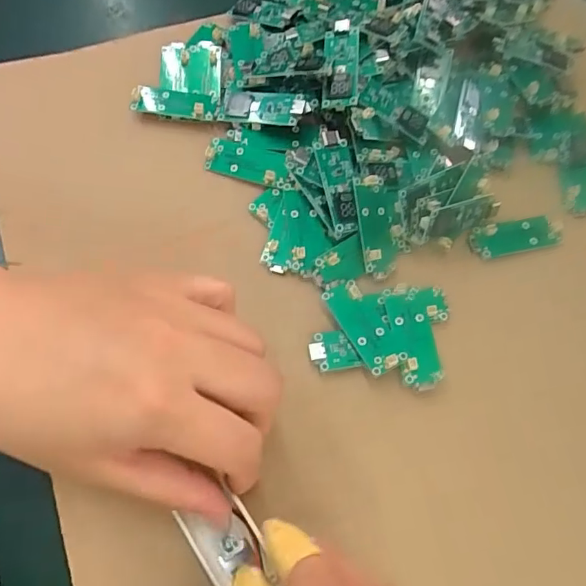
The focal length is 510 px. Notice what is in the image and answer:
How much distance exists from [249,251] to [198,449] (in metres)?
0.122

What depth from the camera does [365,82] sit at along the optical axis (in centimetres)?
27.9

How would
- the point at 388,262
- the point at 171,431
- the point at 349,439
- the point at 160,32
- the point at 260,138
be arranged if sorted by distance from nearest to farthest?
the point at 171,431, the point at 349,439, the point at 388,262, the point at 260,138, the point at 160,32

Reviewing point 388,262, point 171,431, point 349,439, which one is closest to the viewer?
point 171,431

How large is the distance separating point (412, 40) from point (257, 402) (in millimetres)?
228

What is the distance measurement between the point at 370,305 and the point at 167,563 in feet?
0.467

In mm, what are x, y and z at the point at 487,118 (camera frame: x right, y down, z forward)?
(110, -98, 289)

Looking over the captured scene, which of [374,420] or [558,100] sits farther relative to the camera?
[558,100]

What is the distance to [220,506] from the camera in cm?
19.2

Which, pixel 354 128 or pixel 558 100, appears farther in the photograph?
pixel 558 100

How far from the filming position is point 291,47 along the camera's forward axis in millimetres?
293

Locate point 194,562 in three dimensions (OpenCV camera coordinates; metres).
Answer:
(-0.040, 0.109, 0.208)

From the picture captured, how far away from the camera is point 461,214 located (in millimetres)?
258

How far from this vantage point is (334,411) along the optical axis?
23.1 cm

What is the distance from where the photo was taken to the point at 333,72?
10.78 inches

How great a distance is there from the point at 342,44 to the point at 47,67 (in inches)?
7.02

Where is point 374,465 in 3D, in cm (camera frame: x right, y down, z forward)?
(3.6, 7.6, 22.7)

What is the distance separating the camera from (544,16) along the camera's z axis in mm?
344

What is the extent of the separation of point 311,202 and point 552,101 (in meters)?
0.160

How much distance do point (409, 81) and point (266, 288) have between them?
0.517 feet

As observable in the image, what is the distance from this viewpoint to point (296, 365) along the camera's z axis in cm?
23.6

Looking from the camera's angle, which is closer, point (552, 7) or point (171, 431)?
point (171, 431)

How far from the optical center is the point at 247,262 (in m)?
0.261
